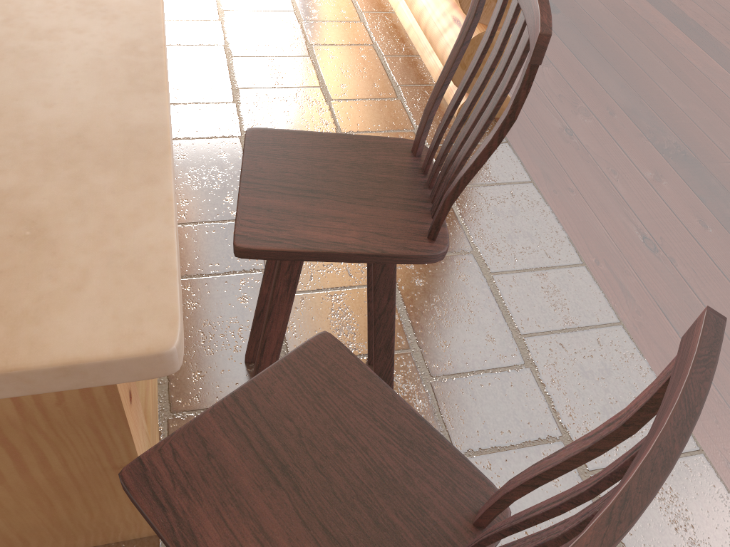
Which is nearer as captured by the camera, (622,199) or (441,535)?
(441,535)

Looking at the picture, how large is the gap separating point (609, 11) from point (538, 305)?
9.42 feet

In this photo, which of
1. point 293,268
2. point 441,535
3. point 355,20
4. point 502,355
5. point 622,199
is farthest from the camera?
point 355,20

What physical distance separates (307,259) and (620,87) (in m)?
3.00

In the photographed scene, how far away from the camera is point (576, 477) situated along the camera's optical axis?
6.19 ft

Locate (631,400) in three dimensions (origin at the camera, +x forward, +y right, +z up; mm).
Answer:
(2102, 885, -423)

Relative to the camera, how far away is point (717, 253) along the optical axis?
2.68 m

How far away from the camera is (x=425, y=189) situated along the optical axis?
136cm

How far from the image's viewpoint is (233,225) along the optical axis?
7.99ft

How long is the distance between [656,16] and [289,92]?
2789mm

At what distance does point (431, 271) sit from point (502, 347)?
404mm

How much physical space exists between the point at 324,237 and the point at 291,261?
0.14 meters

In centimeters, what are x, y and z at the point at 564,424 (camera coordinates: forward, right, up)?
(201, 64, -48)

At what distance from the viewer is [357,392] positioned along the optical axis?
995mm

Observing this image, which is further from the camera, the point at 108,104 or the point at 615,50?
the point at 615,50

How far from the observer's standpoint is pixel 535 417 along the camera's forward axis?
2.01 metres

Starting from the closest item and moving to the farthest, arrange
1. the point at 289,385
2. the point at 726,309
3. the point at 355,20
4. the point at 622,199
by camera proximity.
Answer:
the point at 289,385 → the point at 726,309 → the point at 622,199 → the point at 355,20

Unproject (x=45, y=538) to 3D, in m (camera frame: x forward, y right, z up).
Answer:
(1.50, -0.76, -0.63)

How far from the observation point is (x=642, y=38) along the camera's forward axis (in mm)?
4039

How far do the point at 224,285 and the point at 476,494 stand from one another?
1.50 meters

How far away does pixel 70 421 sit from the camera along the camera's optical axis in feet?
3.84

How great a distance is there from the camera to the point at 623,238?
267cm
